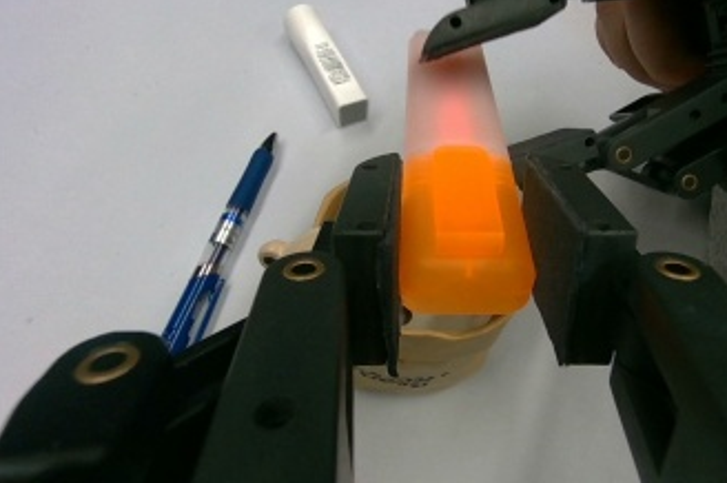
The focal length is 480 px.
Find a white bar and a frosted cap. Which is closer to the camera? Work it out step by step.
White bar: at (326, 49), depth ≈ 29.4 cm
Frosted cap: at (448, 103), depth ≈ 12.9 cm
Comparison: 12.9 < 29.4
Closer to the camera: frosted cap
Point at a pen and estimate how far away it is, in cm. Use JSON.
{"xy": [227, 240], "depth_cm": 23.4}
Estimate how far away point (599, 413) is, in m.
0.218
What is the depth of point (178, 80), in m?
0.295
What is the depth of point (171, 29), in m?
0.318
